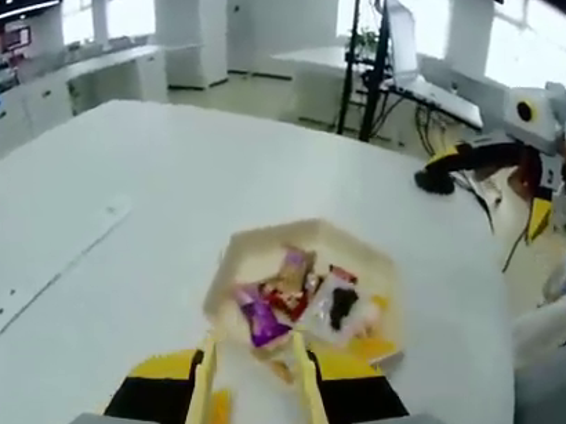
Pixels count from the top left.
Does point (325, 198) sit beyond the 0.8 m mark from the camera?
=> no
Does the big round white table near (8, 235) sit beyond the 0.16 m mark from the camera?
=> yes
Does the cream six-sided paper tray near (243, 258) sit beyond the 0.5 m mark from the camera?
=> no
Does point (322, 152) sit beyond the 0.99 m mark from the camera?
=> no
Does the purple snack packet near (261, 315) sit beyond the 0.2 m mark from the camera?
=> yes
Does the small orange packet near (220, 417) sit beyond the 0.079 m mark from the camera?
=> yes
